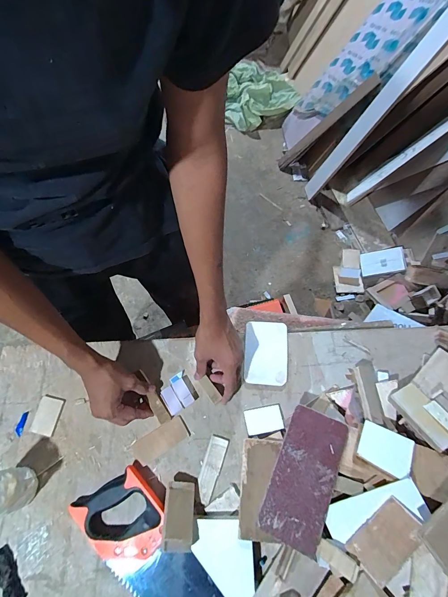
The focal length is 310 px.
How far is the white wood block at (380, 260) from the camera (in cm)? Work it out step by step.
Edge pixels: (360, 266), (405, 259)
True span: about 20.7 cm
Apparent span = sqrt((405 - 360)^2 + (266 - 259)^2) = 46 px
Depth = focal length * true span / apparent span = 310 * 20.7 / 46 = 139.5 cm
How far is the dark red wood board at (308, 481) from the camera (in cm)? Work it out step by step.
Edge pixels: (324, 414), (284, 544)
True span: about 21.4 cm
Apparent span = sqrt((324 - 284)^2 + (544 - 414)^2) = 136 px
Depth = focal length * true span / apparent span = 310 * 21.4 / 136 = 48.8 cm
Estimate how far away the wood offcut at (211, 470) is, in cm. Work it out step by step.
Edge pixels: (223, 437), (202, 504)
True span: about 12.1 cm
Apparent span = sqrt((223 - 202)^2 + (504 - 437)^2) = 70 px
Depth = focal length * true span / apparent span = 310 * 12.1 / 70 = 53.6 cm
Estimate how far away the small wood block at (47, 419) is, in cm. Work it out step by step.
Edge pixels: (54, 396), (40, 436)
True span: about 7.8 cm
Apparent span = sqrt((54 - 40)^2 + (436 - 396)^2) = 42 px
Depth = focal length * true span / apparent span = 310 * 7.8 / 42 = 57.6 cm
